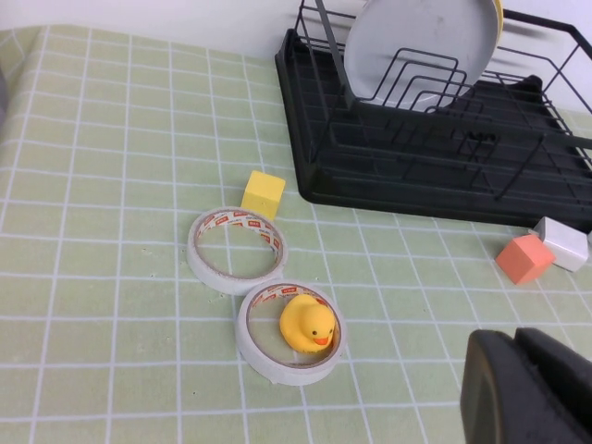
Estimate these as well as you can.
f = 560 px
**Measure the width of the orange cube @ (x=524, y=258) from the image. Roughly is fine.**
5 centimeters

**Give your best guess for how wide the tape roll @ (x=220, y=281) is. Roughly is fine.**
9 centimeters

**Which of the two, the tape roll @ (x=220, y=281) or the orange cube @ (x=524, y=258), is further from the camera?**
The orange cube

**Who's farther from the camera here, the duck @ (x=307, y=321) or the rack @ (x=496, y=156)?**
The rack

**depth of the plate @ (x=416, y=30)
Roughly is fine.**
68 centimeters

